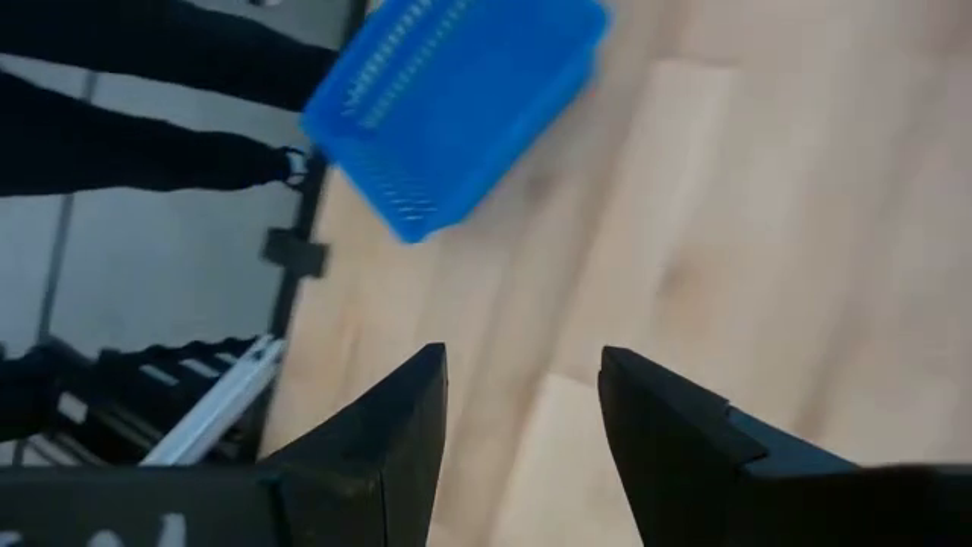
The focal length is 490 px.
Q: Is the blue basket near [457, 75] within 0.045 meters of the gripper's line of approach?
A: no
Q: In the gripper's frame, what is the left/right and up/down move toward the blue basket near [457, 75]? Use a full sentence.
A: Aligning the claw with the blue basket near [457, 75] in gripper coordinates takes 29 millimeters to the left and 67 millimeters up.
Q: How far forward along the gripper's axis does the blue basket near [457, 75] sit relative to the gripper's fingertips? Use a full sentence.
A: In the gripper's forward direction, the gap from the tips to the blue basket near [457, 75] measures 248 millimeters.
